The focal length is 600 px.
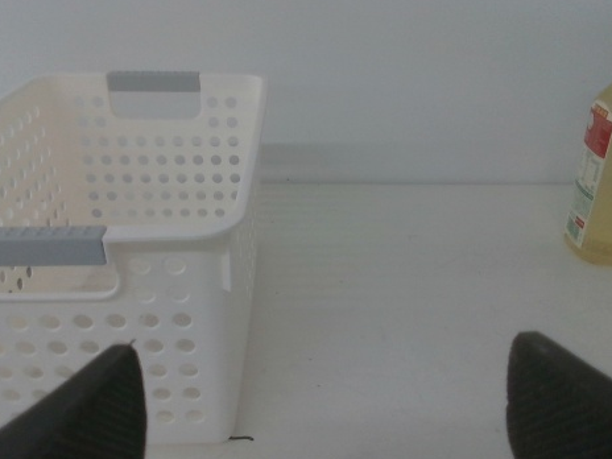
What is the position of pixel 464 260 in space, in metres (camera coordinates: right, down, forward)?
(0.133, 0.026, 0.500)

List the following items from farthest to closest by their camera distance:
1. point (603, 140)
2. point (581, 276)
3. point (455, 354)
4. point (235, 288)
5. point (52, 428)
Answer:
point (581, 276), point (603, 140), point (455, 354), point (235, 288), point (52, 428)

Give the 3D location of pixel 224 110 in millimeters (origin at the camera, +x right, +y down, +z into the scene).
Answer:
(-64, -94, 470)

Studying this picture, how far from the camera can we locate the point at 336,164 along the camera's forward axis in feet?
2.10

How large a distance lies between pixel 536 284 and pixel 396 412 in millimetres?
185

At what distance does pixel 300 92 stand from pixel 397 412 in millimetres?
354

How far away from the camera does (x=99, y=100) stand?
47.1 centimetres

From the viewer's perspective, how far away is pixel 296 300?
451 mm

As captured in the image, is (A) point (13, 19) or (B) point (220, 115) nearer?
(B) point (220, 115)

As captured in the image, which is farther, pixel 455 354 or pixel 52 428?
pixel 455 354

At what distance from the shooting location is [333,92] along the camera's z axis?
599 mm

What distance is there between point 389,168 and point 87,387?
1.859ft

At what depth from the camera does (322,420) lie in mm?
346

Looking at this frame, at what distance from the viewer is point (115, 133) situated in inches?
18.98

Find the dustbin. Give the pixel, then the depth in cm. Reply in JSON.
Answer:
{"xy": [85, 242], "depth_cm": 23.9}

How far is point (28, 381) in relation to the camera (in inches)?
11.53

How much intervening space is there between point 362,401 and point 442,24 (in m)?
0.37

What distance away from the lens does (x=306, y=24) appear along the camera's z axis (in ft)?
1.85
